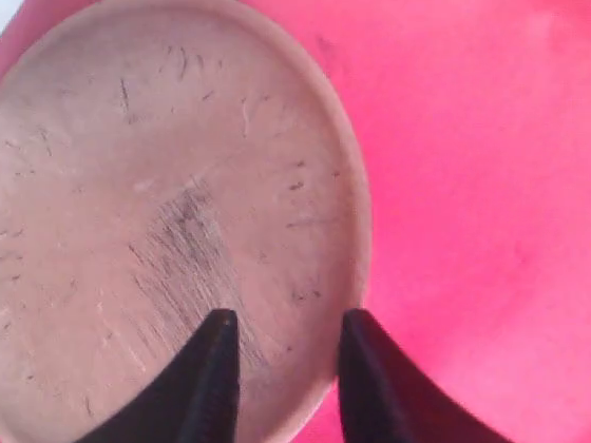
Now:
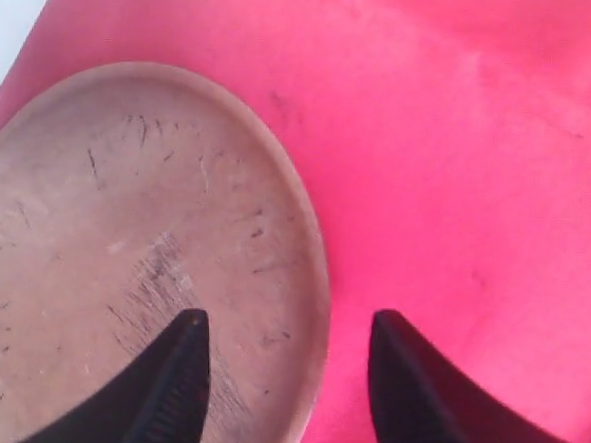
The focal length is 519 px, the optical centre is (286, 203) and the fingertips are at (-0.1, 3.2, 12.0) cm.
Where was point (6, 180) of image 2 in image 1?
[31, 103]
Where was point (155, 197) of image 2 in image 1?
[190, 138]
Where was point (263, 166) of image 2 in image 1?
[311, 115]
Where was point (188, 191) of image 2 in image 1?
[226, 134]
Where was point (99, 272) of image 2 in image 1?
[122, 209]
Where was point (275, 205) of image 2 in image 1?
[321, 157]
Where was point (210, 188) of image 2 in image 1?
[250, 133]
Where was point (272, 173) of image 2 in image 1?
[321, 124]
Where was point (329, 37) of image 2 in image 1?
out of view
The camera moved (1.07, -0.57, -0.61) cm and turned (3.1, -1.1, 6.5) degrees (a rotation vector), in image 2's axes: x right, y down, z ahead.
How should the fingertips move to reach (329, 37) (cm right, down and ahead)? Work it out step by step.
Same point in image 1: out of view, so can't triangulate
Depth by eye ~ 15.1 cm
Right of the camera = (x - centre x) * depth / focal length = (329 - 286) * 15.1 / 519 = 1.3 cm
Down from the camera = (y - centre y) * depth / focal length = (37 - 203) * 15.1 / 519 = -4.8 cm
Offset = (right, down, depth) - fingertips = (1.3, -4.8, 15.1) - (-0.1, 3.2, 12.0) = (1.4, -8.0, 3.1) cm
Between the fingers? no
